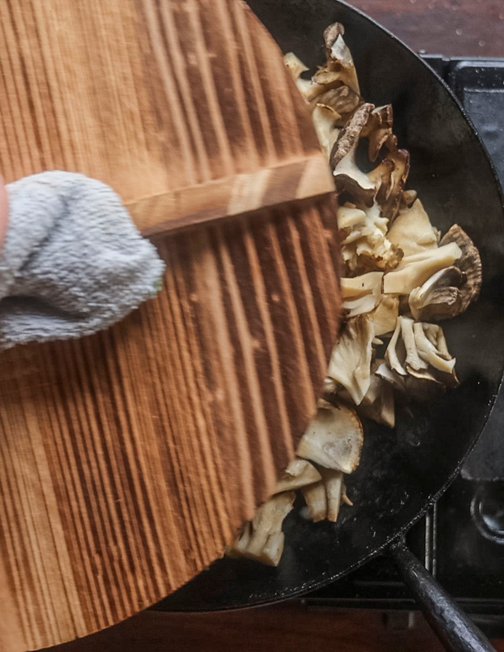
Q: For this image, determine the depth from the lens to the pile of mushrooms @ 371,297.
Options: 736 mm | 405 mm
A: 405 mm
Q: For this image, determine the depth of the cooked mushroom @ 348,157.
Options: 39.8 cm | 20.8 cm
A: 39.8 cm
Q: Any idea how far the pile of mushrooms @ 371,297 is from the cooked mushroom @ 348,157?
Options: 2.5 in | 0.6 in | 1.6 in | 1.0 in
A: 2.5 in
